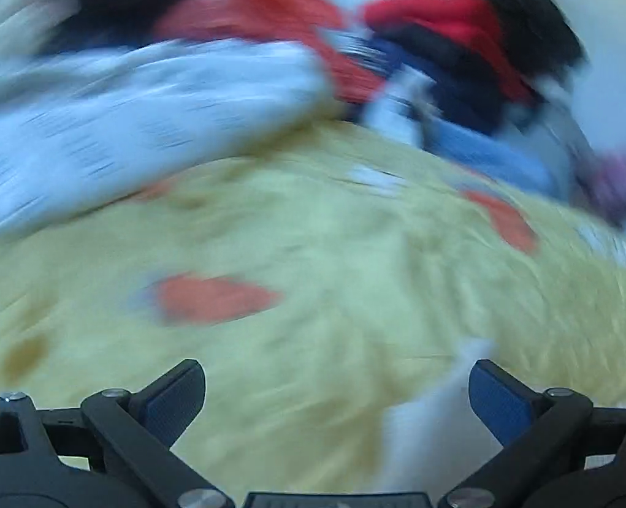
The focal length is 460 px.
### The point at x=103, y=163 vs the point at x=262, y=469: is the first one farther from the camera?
Yep

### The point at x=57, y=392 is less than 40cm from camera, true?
Yep

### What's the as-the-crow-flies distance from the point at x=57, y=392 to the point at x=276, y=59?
~49.9cm

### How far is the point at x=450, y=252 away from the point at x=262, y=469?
~26.1cm

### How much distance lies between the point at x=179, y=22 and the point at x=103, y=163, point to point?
~58.3cm

